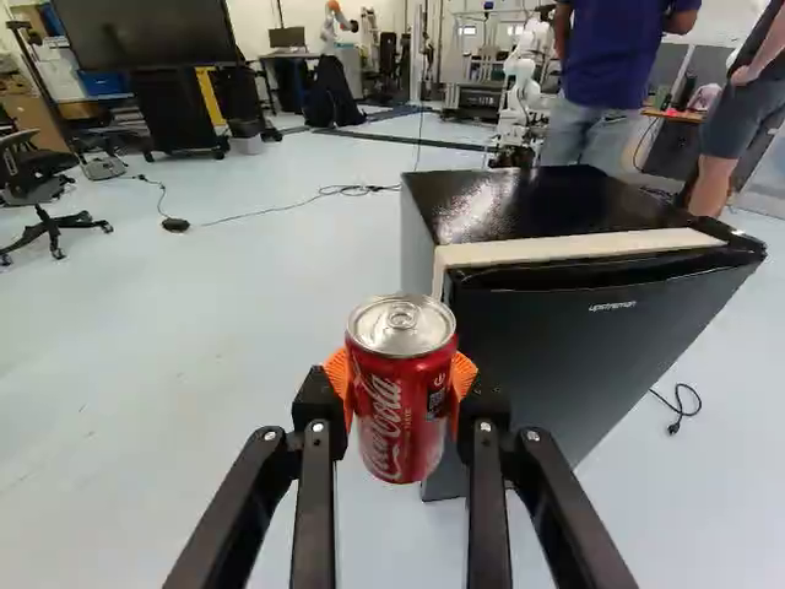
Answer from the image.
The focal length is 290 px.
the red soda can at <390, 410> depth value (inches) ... 6
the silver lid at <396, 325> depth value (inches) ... 6
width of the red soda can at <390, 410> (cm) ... 5
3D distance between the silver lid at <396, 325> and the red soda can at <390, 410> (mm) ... 42
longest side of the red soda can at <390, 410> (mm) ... 112
